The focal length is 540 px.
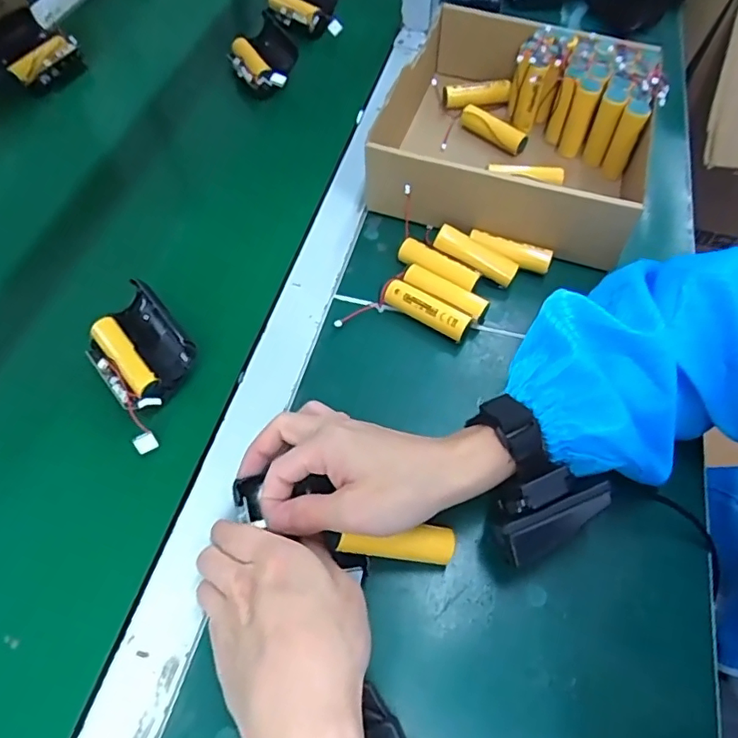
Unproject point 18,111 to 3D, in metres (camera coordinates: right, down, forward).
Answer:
(-0.386, -0.286, 0.620)

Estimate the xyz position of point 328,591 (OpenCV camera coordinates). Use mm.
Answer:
(-19, 109, 273)

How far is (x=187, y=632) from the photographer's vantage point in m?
0.329

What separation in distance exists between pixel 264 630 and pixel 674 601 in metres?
0.254

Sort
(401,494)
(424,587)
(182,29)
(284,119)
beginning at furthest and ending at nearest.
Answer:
(182,29)
(284,119)
(424,587)
(401,494)

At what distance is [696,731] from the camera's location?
301mm

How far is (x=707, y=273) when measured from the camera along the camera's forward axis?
0.314 meters

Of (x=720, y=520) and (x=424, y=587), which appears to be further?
(x=720, y=520)

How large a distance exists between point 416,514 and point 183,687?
0.534 feet

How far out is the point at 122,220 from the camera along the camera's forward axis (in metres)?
0.912

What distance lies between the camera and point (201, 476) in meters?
0.378

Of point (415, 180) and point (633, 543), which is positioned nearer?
point (633, 543)

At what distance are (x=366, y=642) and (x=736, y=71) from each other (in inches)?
24.74

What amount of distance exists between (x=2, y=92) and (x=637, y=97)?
64.4 centimetres

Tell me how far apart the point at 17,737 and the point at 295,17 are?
3.123 ft

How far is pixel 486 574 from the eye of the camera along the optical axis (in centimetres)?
34.2

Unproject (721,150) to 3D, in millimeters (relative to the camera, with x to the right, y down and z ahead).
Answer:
(375, -233, 547)

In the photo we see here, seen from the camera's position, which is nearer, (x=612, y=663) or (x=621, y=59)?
(x=612, y=663)

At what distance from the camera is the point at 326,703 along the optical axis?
0.761 feet

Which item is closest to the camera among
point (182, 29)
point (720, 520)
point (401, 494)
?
point (401, 494)

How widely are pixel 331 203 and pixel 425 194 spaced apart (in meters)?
0.095

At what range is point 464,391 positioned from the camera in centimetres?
40.9

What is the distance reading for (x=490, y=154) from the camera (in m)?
0.527
